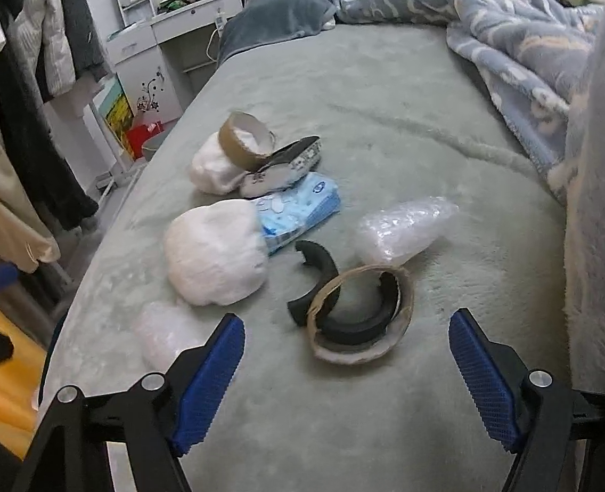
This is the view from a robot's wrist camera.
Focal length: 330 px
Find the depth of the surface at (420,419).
~12.2 centimetres

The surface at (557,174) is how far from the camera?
~18.8 centimetres

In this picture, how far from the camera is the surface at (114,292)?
~23.4 centimetres

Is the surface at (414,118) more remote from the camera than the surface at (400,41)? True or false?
false

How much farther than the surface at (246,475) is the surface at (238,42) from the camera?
~77.9 centimetres

